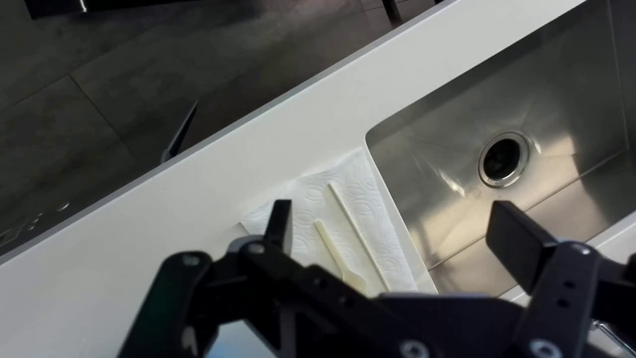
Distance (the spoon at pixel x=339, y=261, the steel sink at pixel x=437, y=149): 319 millimetres
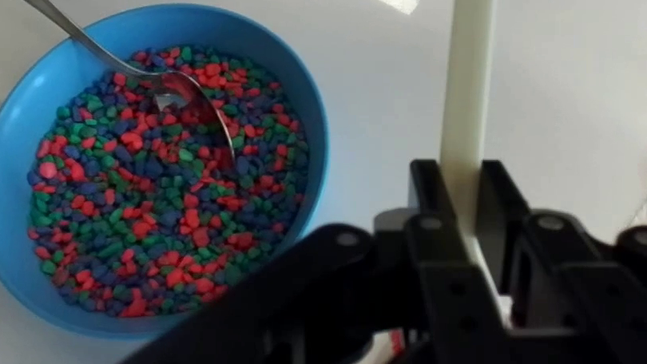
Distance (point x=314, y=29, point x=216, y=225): 151 millimetres
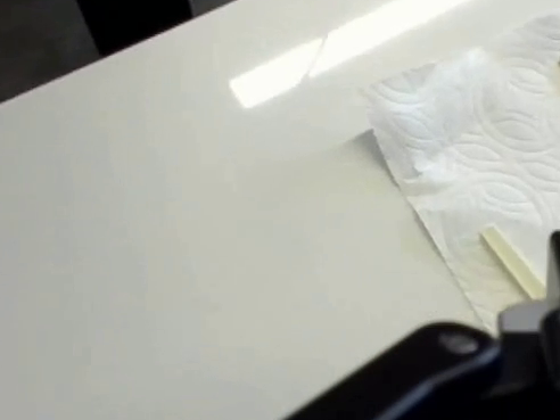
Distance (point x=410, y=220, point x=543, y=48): 131 millimetres
